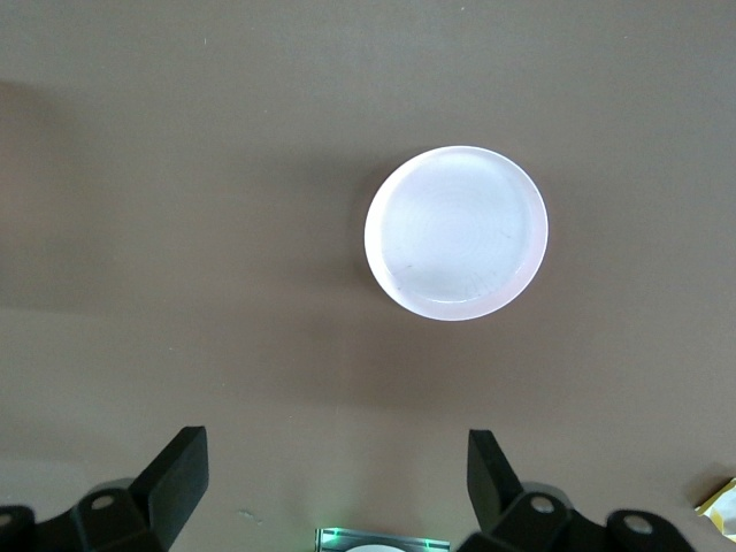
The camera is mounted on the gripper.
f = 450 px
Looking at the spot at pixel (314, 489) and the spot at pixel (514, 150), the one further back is the spot at pixel (314, 489).
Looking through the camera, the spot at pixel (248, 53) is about 0.415 m away.
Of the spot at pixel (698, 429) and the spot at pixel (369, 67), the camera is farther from the spot at pixel (698, 429).
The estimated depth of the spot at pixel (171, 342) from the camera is 0.541 m.
